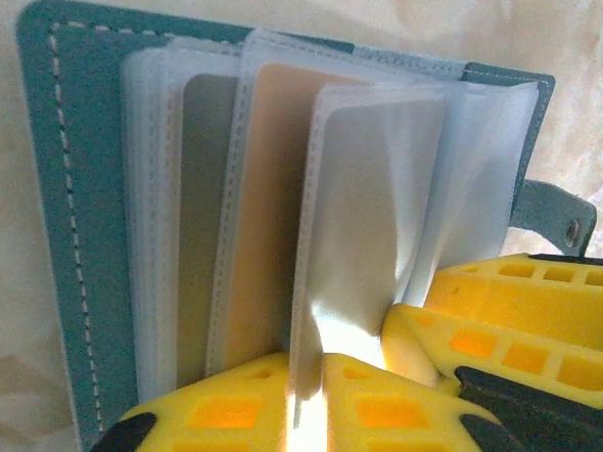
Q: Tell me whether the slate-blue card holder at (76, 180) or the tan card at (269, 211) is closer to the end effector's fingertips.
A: The tan card.
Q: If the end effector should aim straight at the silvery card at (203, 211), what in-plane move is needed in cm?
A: That's 1.8 cm to the left and 4.4 cm up.
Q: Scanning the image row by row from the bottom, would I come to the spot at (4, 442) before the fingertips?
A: Yes.
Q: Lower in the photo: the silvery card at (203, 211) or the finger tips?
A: The finger tips are lower in the photo.
